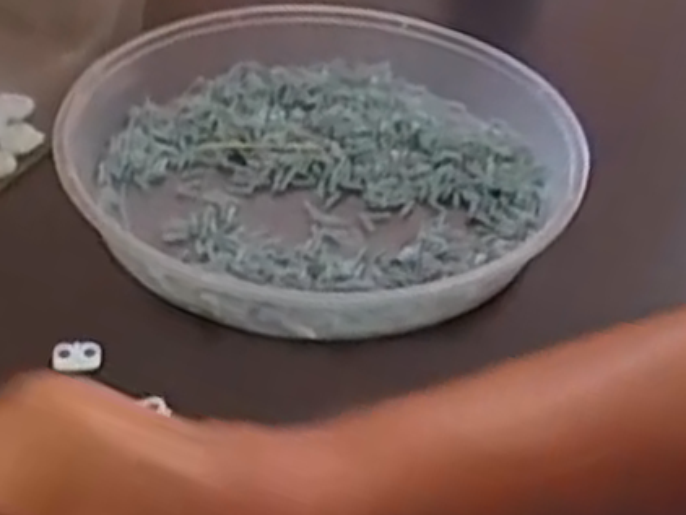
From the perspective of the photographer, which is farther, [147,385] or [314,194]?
[314,194]

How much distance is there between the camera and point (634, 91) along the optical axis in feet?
2.992

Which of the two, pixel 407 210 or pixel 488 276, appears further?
pixel 407 210

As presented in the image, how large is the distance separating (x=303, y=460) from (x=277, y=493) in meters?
0.017

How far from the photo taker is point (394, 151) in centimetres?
57.0

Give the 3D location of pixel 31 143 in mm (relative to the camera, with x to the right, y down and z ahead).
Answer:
(-155, -57, 569)

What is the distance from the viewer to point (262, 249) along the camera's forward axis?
0.505 m

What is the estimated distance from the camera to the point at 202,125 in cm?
58.3

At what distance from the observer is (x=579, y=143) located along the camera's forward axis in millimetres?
525

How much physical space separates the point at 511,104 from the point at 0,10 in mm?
312

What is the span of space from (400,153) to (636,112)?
1.329 feet

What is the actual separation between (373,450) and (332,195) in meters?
0.262

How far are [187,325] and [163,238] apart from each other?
61 millimetres

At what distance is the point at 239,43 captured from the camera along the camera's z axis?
0.615 metres

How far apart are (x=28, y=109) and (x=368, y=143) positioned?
0.569ft

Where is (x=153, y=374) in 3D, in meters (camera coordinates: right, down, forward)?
(-0.075, 0.047, 0.452)

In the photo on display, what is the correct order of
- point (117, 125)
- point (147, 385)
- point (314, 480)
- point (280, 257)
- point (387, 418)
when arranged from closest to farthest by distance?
point (314, 480) < point (387, 418) < point (147, 385) < point (280, 257) < point (117, 125)

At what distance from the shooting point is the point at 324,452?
0.288 metres

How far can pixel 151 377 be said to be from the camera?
17.77 inches

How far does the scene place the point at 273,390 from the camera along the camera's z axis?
0.458 m

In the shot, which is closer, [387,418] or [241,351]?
[387,418]

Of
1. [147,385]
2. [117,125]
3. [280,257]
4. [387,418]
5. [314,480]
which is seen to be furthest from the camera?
[117,125]

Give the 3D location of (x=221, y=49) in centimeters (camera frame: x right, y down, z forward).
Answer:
(-6.4, -10.9, 61.2)
